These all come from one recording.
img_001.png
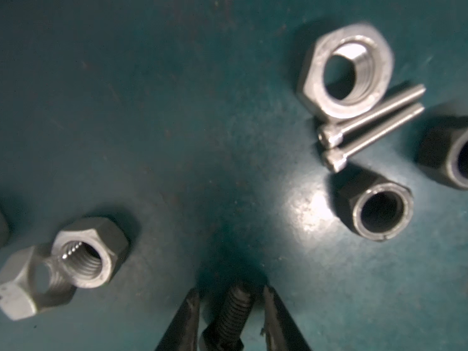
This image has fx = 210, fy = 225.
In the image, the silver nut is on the left.
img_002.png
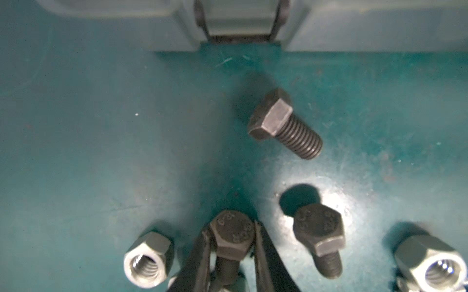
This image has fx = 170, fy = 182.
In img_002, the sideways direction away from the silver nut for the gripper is right.
